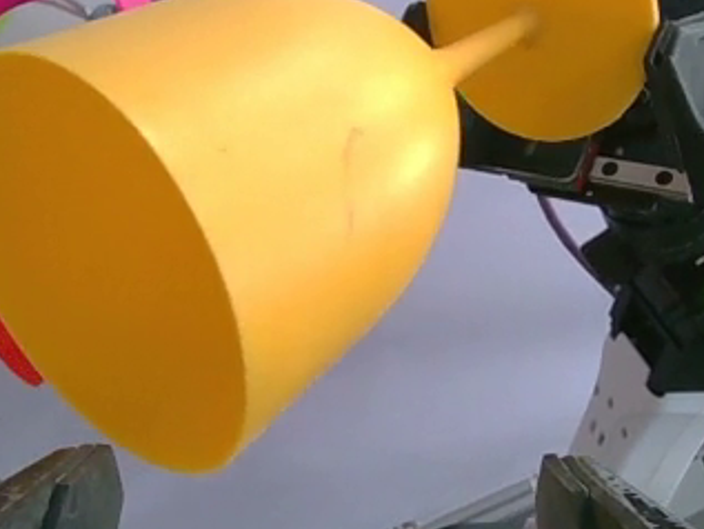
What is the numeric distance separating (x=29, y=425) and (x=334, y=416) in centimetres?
25.6

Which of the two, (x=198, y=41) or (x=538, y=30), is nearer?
(x=198, y=41)

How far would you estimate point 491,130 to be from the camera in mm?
353

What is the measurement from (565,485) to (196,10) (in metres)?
0.104

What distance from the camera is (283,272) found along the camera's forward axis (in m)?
0.152

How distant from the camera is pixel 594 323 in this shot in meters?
0.830

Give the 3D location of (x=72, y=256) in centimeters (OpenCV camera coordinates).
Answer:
(-4.7, -0.1, 16.1)

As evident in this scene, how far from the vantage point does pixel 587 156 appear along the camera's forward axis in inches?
13.65

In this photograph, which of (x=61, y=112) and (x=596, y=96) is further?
(x=596, y=96)

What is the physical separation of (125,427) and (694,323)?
1.062 ft

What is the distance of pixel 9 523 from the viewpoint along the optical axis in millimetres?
105

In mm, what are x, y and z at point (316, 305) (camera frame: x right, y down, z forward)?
(-6, 7, 161)

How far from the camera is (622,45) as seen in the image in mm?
267

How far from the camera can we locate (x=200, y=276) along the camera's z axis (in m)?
0.146

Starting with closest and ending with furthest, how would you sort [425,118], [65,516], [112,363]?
[65,516], [112,363], [425,118]

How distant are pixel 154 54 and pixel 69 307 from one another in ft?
0.154

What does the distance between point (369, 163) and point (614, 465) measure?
1.215ft

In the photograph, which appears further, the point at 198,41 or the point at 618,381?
the point at 618,381

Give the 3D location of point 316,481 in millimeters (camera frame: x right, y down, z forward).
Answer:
(-32, 195, 849)

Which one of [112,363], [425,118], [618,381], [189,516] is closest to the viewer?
[112,363]

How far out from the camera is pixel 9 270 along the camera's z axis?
6.84 inches

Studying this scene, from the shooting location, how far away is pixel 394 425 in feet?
2.748

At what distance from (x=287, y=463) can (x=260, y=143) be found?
0.714 metres
